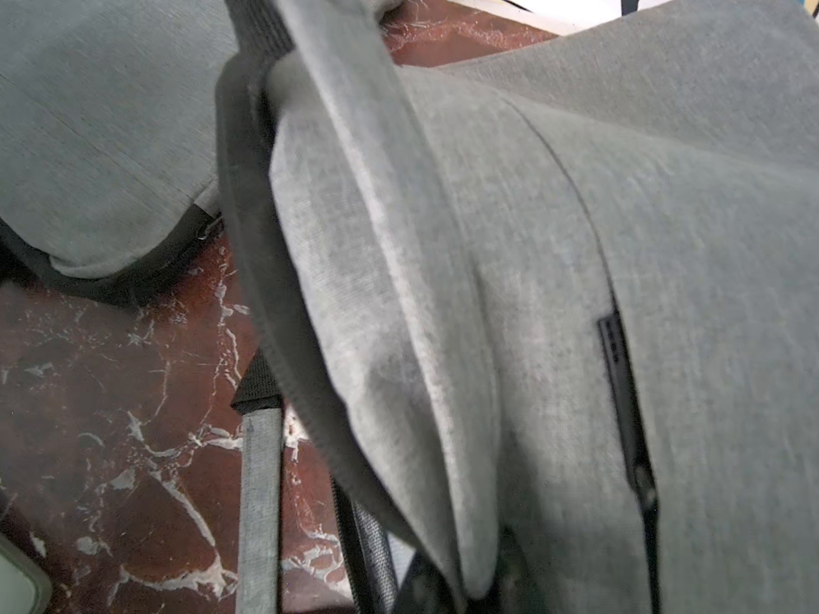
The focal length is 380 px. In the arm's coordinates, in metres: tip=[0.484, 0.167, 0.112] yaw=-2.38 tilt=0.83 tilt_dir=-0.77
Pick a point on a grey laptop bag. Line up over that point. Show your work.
Grey laptop bag: pixel (629, 292)
Spot straight below the gripper: (467, 546)
Offset right in the picture ≈ 0.040 m
Offset up in the picture ≈ 0.055 m
Picture right, in the arm's axes = (cos(yaw), sin(yaw)) = (cos(-2.38), sin(-2.38)) = (-0.724, -0.690)
Picture up, in the arm's axes = (-sin(yaw), cos(yaw)) = (0.690, -0.724)
Move = offset right * picture right + offset up * picture up = 0.040 * (-0.724, -0.690) + 0.055 * (0.690, -0.724) = (0.009, -0.067) m
Goal = tip + move = (0.484, 0.167) + (0.009, -0.067) = (0.493, 0.100) m
Distance to move = sqrt(0.009^2 + (-0.067)^2) = 0.068 m
Already lined up (within 0.02 m)? 0.068 >= 0.02, so no
